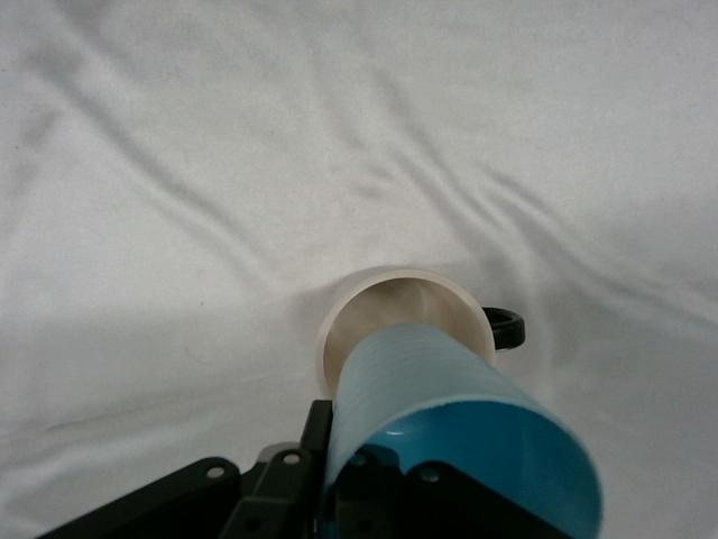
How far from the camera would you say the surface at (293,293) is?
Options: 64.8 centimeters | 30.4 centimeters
30.4 centimeters
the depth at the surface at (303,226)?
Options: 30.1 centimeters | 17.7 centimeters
30.1 centimeters
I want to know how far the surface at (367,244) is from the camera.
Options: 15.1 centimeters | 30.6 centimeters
30.6 centimeters
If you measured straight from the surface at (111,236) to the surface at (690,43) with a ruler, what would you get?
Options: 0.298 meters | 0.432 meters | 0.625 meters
0.432 meters
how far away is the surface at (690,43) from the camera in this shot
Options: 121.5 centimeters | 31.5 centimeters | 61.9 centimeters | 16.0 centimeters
31.5 centimeters
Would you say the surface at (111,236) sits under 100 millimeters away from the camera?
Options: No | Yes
No
